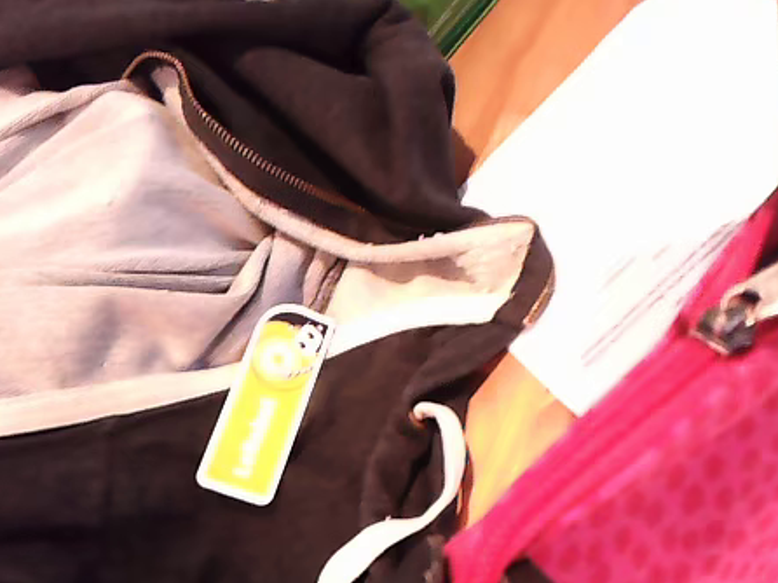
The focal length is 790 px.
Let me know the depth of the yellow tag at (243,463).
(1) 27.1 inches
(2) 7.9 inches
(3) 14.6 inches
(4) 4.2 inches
3
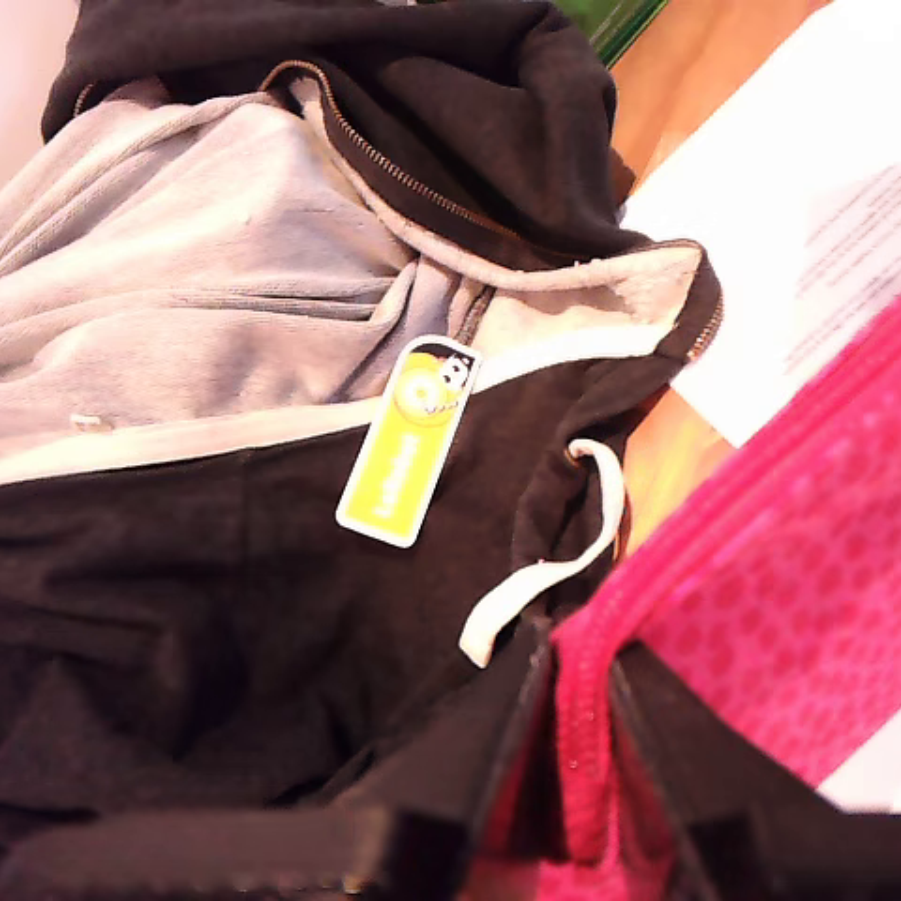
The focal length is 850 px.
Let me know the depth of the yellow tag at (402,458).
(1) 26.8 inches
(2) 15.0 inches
2
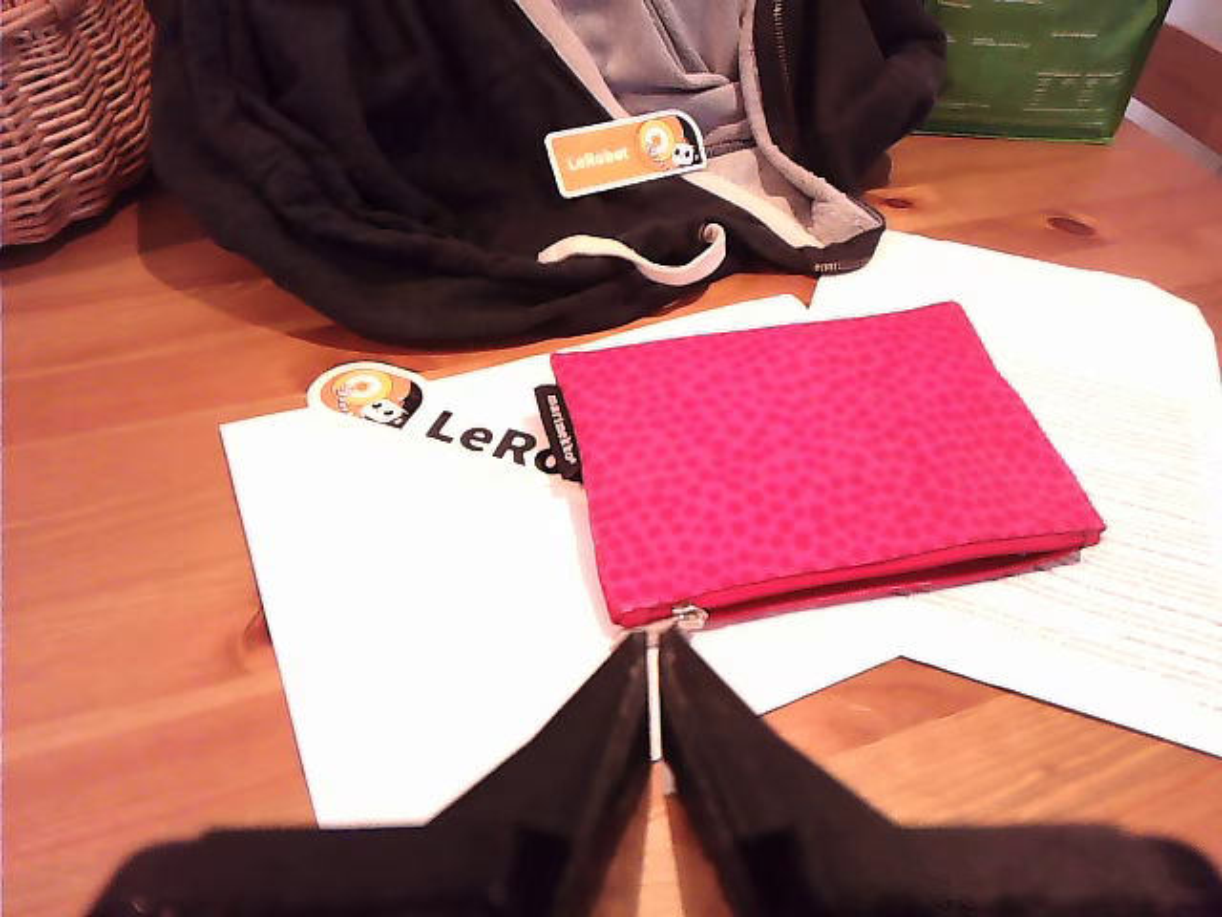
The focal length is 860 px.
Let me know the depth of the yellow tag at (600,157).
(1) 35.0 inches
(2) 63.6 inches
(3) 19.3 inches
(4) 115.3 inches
3
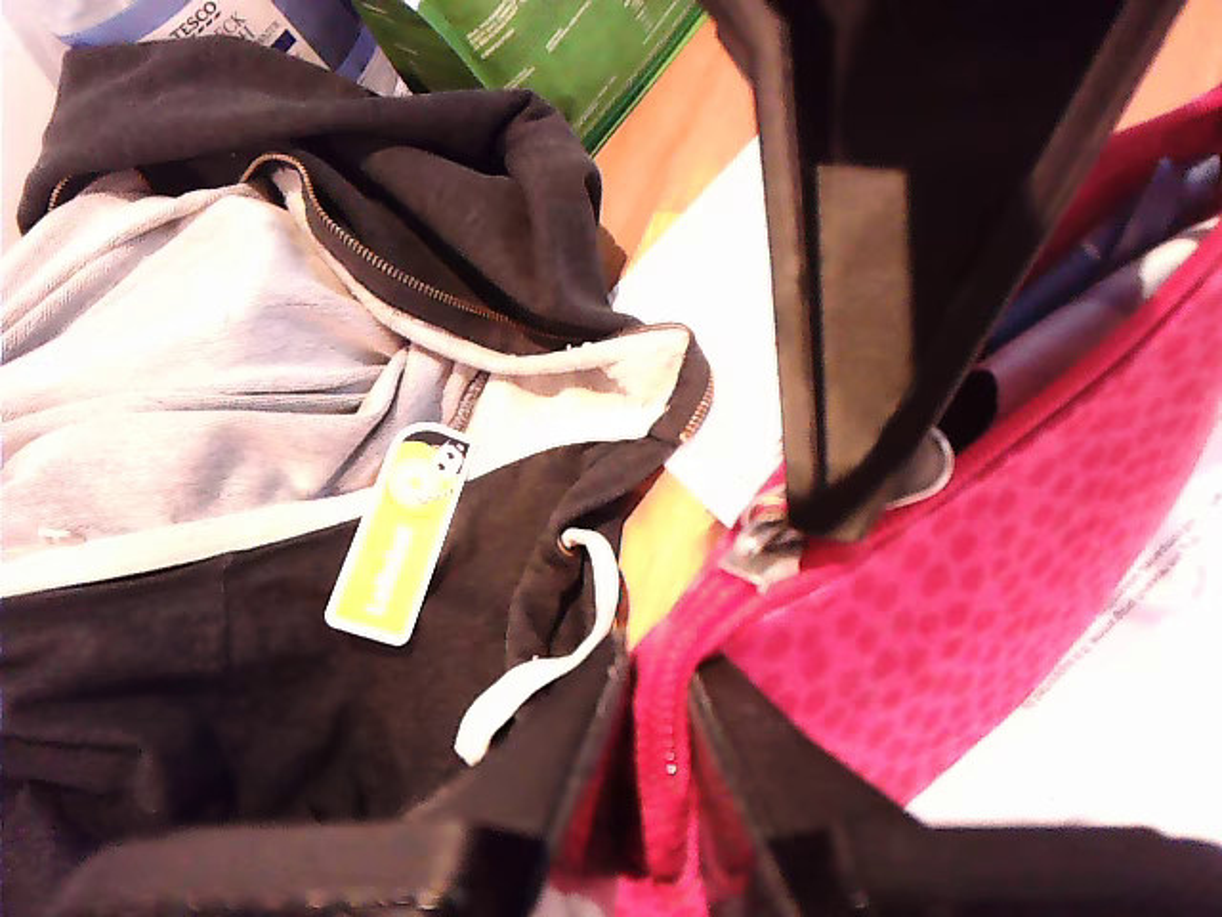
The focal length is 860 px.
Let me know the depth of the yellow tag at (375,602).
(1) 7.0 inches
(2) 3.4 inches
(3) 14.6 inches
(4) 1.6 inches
3
